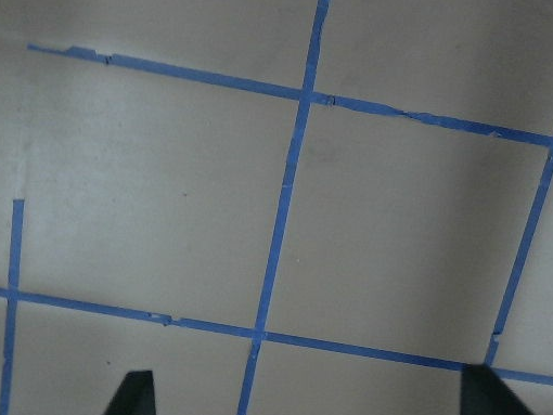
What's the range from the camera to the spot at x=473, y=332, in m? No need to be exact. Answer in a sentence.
In camera coordinates, the spot at x=473, y=332 has a depth of 0.52 metres.
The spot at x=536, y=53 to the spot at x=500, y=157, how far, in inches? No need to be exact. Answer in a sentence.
The distance of the spot at x=536, y=53 from the spot at x=500, y=157 is about 4 inches.
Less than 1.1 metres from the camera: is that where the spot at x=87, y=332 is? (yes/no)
Yes
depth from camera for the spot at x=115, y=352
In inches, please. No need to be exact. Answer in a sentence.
The z-distance from the camera to the spot at x=115, y=352 is 20 inches.
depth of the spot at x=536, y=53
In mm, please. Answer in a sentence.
From the viewpoint of this photo, the spot at x=536, y=53 is 447 millimetres away.
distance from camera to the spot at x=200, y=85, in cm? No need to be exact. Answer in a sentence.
The spot at x=200, y=85 appears at a camera distance of 44 centimetres.
